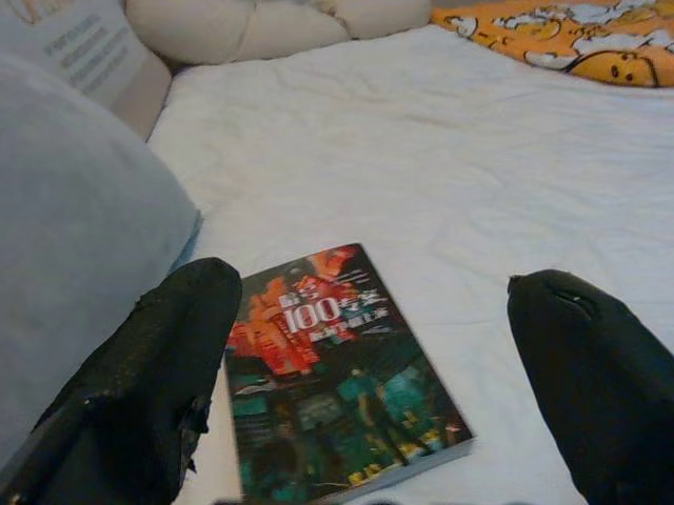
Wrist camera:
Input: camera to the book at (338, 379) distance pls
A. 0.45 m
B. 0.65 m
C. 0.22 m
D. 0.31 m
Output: D
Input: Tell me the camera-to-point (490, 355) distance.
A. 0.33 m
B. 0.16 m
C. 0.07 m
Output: A
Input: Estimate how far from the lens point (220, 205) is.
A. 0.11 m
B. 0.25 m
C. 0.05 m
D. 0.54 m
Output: D
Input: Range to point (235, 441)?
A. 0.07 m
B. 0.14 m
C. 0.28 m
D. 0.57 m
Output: C
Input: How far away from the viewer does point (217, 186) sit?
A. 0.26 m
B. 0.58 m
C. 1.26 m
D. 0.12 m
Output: B
